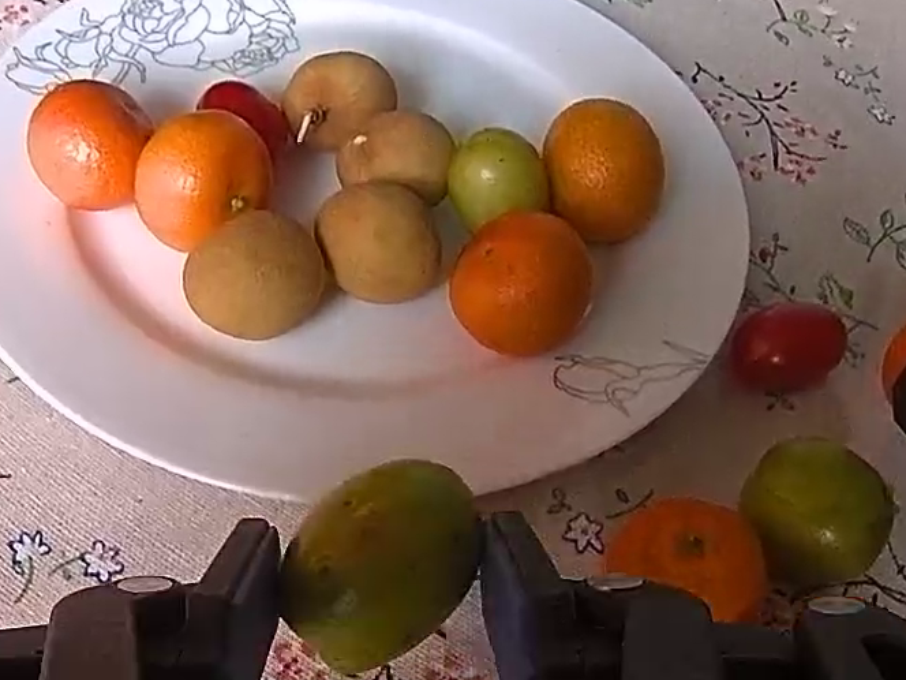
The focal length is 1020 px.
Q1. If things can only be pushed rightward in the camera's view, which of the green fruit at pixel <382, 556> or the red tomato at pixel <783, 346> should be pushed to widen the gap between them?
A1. The red tomato.

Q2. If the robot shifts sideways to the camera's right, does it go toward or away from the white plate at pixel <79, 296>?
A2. Away from.

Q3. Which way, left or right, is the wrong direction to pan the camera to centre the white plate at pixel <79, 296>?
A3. Right.

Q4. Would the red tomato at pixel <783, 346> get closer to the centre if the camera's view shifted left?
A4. No.

